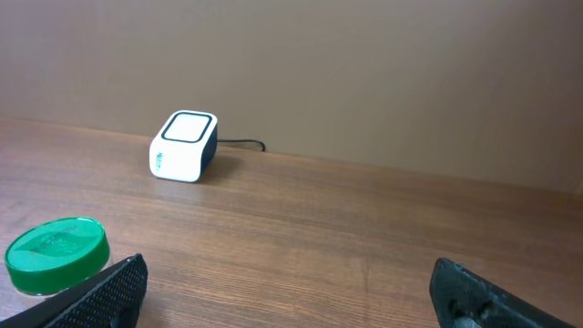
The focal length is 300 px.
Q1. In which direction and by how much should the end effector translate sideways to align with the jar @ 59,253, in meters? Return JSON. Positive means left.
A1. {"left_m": 0.176}

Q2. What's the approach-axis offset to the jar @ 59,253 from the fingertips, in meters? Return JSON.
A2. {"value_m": 0.101}

